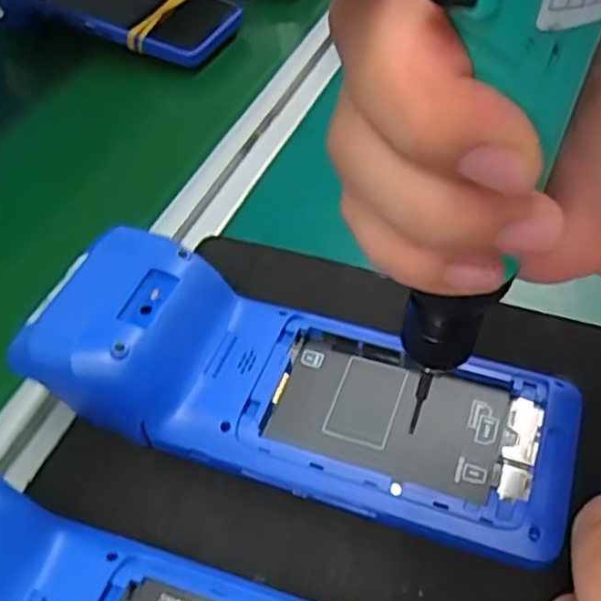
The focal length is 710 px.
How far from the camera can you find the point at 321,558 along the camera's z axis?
10.52 inches

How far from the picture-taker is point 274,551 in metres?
0.27

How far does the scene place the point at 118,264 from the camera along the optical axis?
30.3 centimetres

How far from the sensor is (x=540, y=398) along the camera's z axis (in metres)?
0.29

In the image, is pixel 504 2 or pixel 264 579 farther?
pixel 264 579

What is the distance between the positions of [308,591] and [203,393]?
0.09m

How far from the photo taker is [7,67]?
60.9cm

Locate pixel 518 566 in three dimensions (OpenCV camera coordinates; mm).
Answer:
(77, 94, 251)

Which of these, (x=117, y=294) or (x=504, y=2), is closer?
(x=504, y=2)

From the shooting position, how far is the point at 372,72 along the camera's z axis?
133 mm

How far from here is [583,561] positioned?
201 millimetres

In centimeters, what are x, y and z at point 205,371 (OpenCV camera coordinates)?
(-3.9, 2.9, 29.5)

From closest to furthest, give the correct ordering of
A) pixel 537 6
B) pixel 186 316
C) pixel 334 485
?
pixel 537 6
pixel 334 485
pixel 186 316

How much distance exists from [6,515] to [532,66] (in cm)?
21.5

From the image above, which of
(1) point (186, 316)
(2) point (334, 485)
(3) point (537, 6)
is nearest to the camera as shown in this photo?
(3) point (537, 6)

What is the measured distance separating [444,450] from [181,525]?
0.353 ft

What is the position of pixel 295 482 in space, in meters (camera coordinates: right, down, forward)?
(-0.002, 0.070, 0.274)

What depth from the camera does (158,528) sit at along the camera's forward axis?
0.28 metres

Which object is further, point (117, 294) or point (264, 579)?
point (117, 294)

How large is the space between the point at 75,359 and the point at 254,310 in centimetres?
8.1

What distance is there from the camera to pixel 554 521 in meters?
0.25

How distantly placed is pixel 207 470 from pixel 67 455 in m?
0.07
